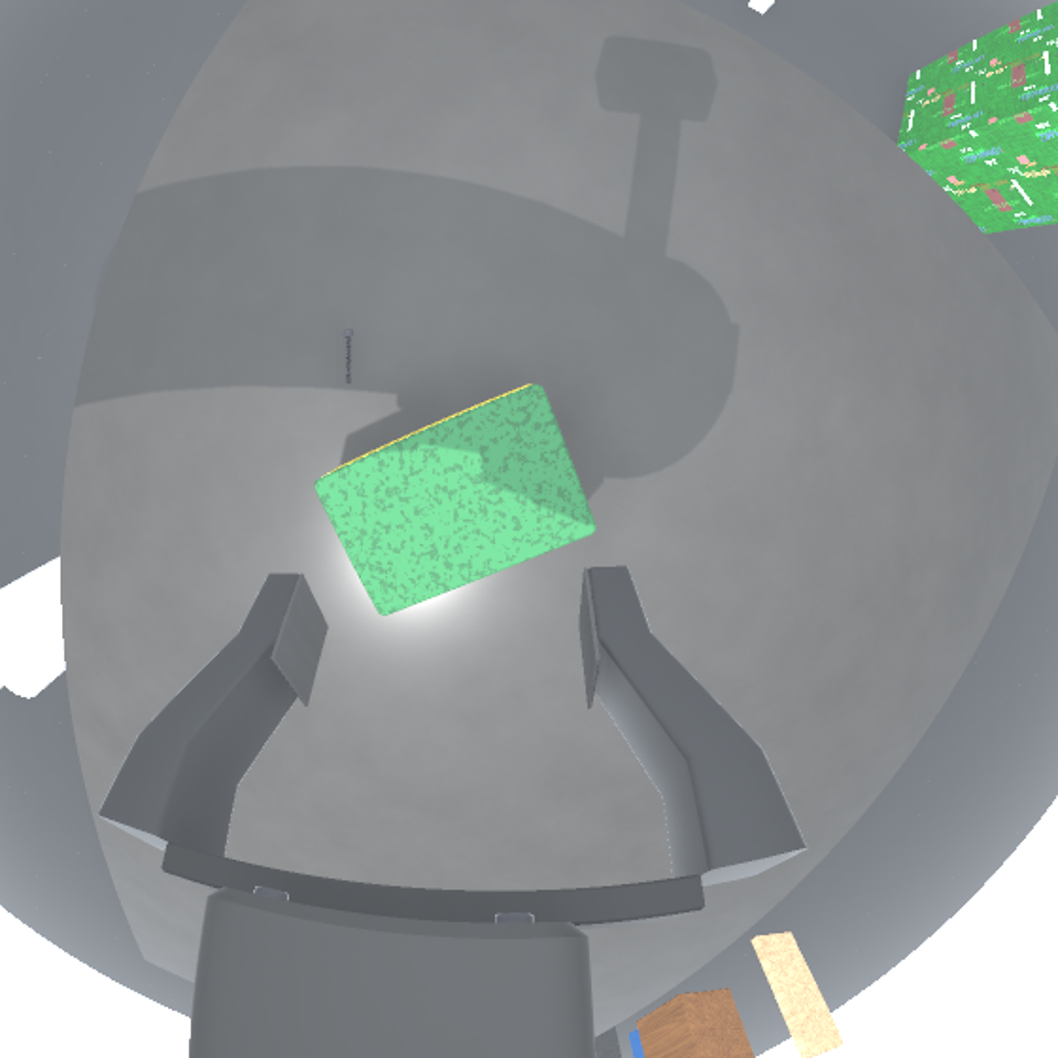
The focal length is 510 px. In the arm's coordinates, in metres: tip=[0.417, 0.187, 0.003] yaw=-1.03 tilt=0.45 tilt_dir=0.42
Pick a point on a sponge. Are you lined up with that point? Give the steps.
Sponge: at (458, 499)
Where the gripper would land: (464, 501)
Gap right in the picture ≈ -0.003 m
Gap up in the picture ≈ 0.002 m
Picture right, in the arm's axes = (cos(yaw), sin(yaw)) = (cos(-1.03), sin(-1.03)) = (0.515, -0.857)
Picture up, in the arm's axes = (-sin(yaw), cos(yaw)) = (0.857, 0.515)
Move = gap right × picture right + gap up × picture up = -0.003 × (0.515, -0.857) + 0.002 × (0.857, 0.515) = (0.000, 0.004) m
New position = tip + move = (0.417, 0.187) + (0.000, 0.004) = (0.417, 0.191) m
Length of the move = √(0.000² + 0.004²) = 0.004 m
Lined up (within 0.02 m)? 0.004 < 0.02, so yes
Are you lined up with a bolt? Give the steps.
Bolt: at (348, 356)
Where the gripper would land: (464, 501)
Gap right in the picture ≈ -0.056 m
Gap up in the picture ≈ 0.068 m
Picture right, in the arm's axes = (cos(yaw), sin(yaw)) = (cos(-1.03), sin(-1.03)) = (0.515, -0.857)
Picture up, in the arm's axes = (-sin(yaw), cos(yaw)) = (0.857, 0.515)
Move = gap right × picture right + gap up × picture up = -0.056 × (0.515, -0.857) + 0.068 × (0.857, 0.515) = (0.029, 0.083) m
New position = tip + move = (0.417, 0.187) + (0.029, 0.083) = (0.446, 0.270) m
Length of the move = √(0.029² + 0.083²) = 0.088 m
Lined up (within 0.02 m)? 0.088 ≥ 0.02, so no
